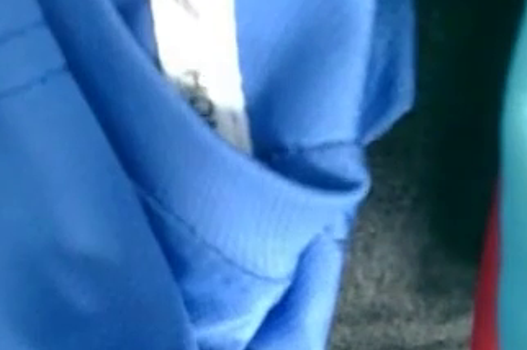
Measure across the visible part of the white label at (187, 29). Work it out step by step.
Physical span: about 1.1 cm
Edge pixels: (155, 32), (235, 27)
Span in pixels = sqrt((235 - 155)^2 + (32 - 27)^2) = 80 px
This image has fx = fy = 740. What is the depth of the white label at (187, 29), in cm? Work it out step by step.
Distance from the camera = focal length * physical span / span in pixels = 740 * 1.1 / 80 = 10.2 cm
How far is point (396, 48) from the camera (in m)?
0.101
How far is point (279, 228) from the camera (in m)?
0.109
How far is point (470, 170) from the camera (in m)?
0.121
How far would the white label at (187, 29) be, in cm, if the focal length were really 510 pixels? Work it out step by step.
Distance from the camera = focal length * physical span / span in pixels = 510 * 1.1 / 80 = 7.0 cm
